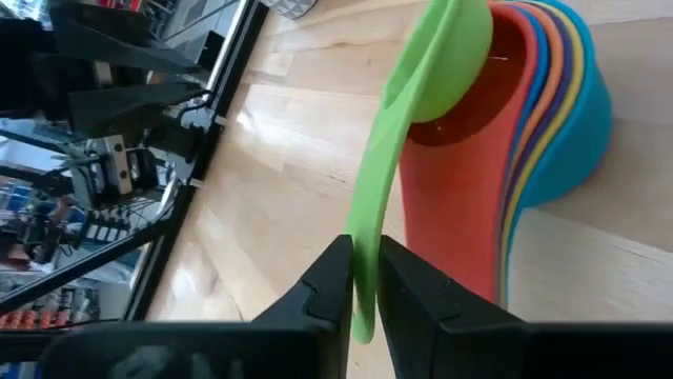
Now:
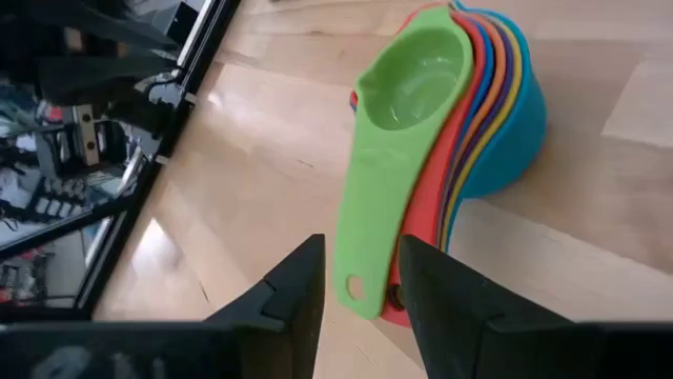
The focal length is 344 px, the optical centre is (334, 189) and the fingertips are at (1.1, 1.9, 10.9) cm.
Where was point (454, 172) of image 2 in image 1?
[512, 177]
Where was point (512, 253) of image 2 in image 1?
[580, 267]
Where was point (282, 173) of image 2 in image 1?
[313, 190]
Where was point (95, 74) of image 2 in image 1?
[123, 103]
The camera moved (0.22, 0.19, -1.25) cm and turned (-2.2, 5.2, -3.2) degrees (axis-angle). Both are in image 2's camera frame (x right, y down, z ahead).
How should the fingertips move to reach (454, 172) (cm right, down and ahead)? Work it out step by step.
Match in image 1: (512, 177)
Lens distortion: small
Without the rotation = (512, 177) rotated by (2.2, -5.2, 3.2) degrees = (475, 173)
Disparity in x = 475 - 454 = 21 px
Pixels from centre = 475 - 334 = 141 px
Depth = (focal length · move right - pixels from centre · move ahead) / disparity = (344 · 0.22 - 141 · (-1.25)) / 21 = (75.68 - (-176.25)) / 21 = 251.93 / 21 = 12.0 cm
Right of the camera = (x - centre x) · depth / focal length = (454 - 334) · 12.0 / 344 = 4.2 cm
Down from the camera = (y - centre y) · depth / focal length = (172 - 189) · 12.0 / 344 = -0.6 cm
From the fingertips = (right, down, depth) - fingertips = (4.2, -0.6, 12.0) - (1.1, 1.9, 10.9) = (3.1, -2.5, 1.1) cm
Between the fingers? no
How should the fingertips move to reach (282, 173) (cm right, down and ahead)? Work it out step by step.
Match in image 1: (313, 190)
Lens distortion: small
Without the rotation = (313, 190) rotated by (2.2, -5.2, 3.2) degrees = (282, 175)
Disparity in y = 175 - 173 = 2 px, too small to triangulate
Estimated depth ≈ 31.6 cm
Right of the camera = (x - centre x) · depth / focal length = (282 - 334) · 31.6 / 344 = -4.8 cm
Down from the camera = (y - centre y) · depth / focal length = (173 - 189) · 31.6 / 344 = -1.5 cm
From the fingertips = (right, down, depth) - fingertips = (-4.8, -1.5, 31.6) - (1.1, 1.9, 10.9) = (-5.9, -3.4, 20.7) cm
Between the fingers? no
